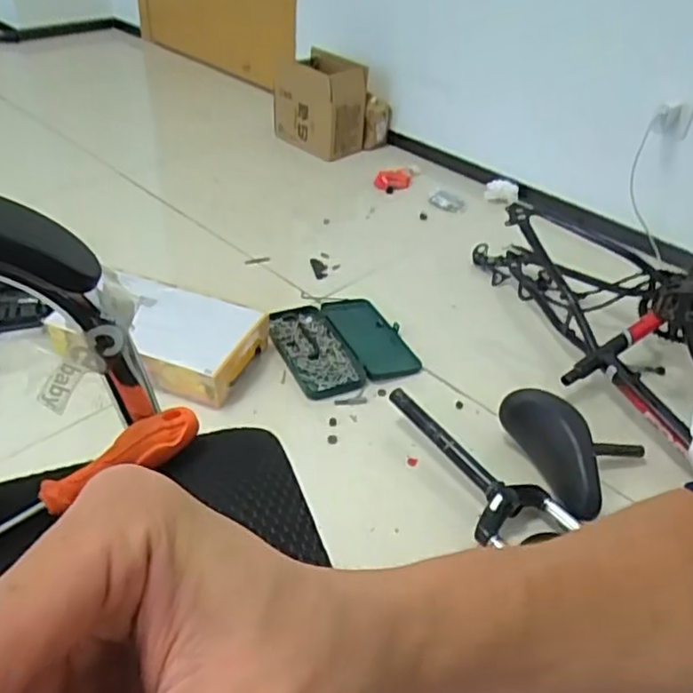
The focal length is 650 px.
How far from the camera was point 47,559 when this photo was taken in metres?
0.124

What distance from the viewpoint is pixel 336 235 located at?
161.2 cm

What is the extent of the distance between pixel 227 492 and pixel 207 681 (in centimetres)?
30.3

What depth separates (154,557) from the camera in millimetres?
139

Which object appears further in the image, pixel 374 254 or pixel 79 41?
pixel 79 41

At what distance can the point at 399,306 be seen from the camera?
144.5cm

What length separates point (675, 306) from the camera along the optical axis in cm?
111.7

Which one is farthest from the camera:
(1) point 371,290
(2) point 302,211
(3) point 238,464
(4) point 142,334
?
(2) point 302,211

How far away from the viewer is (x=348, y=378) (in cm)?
121.1

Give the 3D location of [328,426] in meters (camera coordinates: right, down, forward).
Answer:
(-0.031, 0.138, 1.124)

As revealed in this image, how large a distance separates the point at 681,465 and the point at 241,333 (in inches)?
31.91

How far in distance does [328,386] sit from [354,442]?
0.135 metres

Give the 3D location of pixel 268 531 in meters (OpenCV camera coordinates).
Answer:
(-0.050, 0.119, 0.418)

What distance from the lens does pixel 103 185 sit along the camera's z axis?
176.8cm

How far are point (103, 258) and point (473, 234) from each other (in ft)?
3.697

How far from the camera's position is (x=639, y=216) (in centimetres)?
165.7

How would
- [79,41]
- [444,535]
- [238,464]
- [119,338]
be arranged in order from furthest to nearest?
[79,41] > [444,535] > [238,464] > [119,338]

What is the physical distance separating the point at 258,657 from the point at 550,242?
4.517ft

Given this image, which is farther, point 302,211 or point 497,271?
point 302,211

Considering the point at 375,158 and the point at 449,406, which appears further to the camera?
the point at 375,158

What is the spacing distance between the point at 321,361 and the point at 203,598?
1.104 metres

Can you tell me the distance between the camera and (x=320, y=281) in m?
1.482

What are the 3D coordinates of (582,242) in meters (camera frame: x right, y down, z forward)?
(0.502, -0.220, 1.390)
